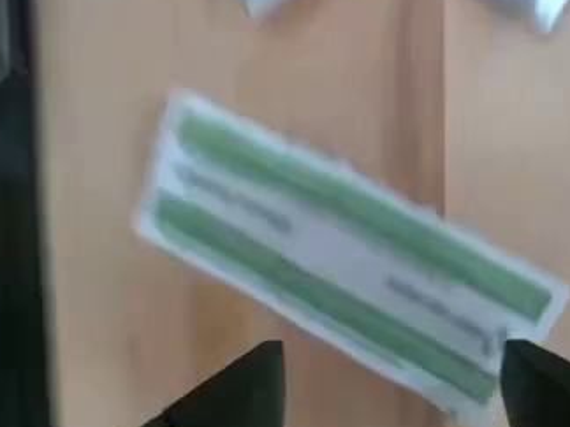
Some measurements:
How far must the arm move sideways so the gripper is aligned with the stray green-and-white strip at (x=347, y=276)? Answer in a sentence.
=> The sideways correction needed to align the end effector with the stray green-and-white strip at (x=347, y=276) is 10 millimetres left.
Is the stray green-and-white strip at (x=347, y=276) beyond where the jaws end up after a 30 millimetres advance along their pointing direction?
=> no
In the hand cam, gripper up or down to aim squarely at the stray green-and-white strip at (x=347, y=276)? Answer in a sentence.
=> In the wrist camera frame, the gripper points at the stray green-and-white strip at (x=347, y=276) by going up.
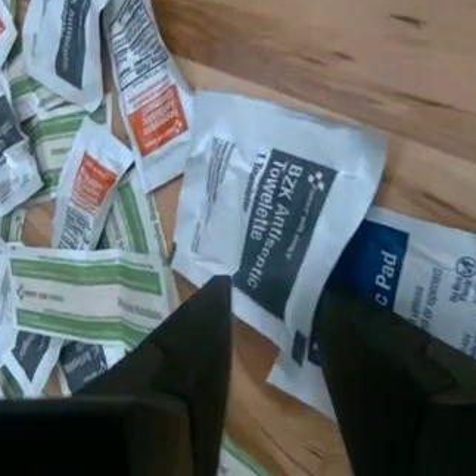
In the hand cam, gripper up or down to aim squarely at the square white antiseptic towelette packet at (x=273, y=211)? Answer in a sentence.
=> In the wrist camera frame, the gripper points at the square white antiseptic towelette packet at (x=273, y=211) by going up.
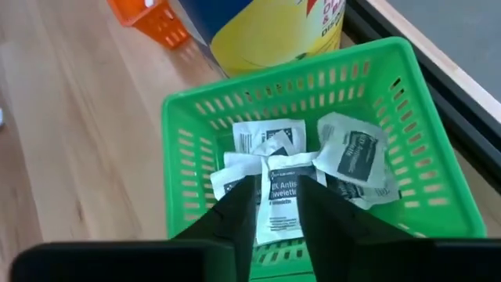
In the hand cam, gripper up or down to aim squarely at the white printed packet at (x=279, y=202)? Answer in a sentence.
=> In the wrist camera frame, the gripper points at the white printed packet at (x=279, y=202) by going down.
